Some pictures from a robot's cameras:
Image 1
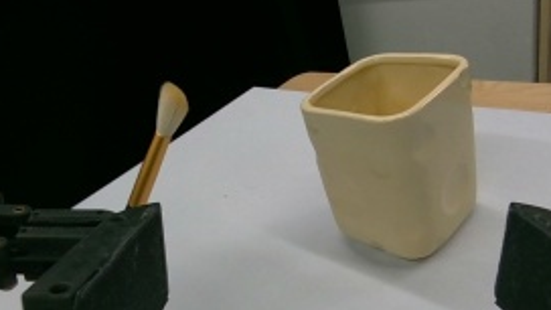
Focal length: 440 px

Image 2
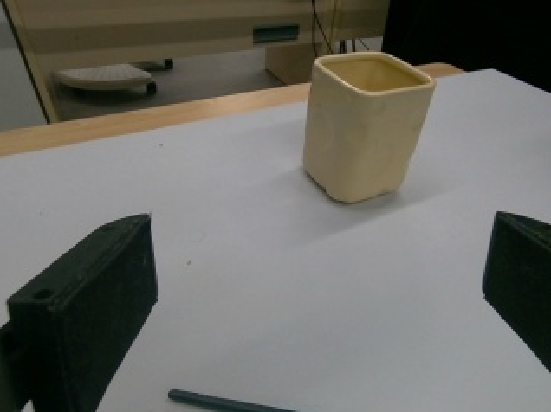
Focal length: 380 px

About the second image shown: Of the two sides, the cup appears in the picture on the right.
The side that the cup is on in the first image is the right.
